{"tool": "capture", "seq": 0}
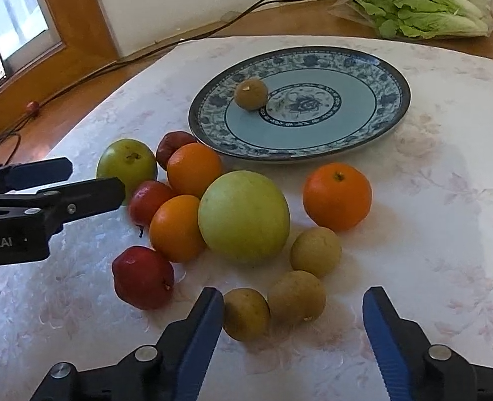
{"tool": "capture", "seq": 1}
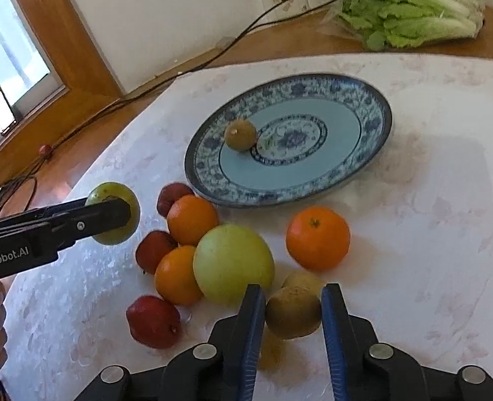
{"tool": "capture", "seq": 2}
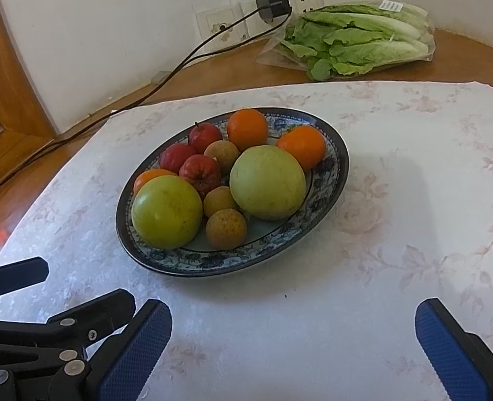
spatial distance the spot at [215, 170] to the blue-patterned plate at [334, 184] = 8 centimeters.
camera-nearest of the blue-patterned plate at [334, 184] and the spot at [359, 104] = The blue-patterned plate at [334, 184].
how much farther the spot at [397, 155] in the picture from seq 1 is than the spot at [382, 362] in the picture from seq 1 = 14 centimeters.
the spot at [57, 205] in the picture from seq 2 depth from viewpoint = 30 centimeters.
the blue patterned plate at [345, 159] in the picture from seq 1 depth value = 21 centimeters.
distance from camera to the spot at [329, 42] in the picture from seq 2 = 33 centimeters.
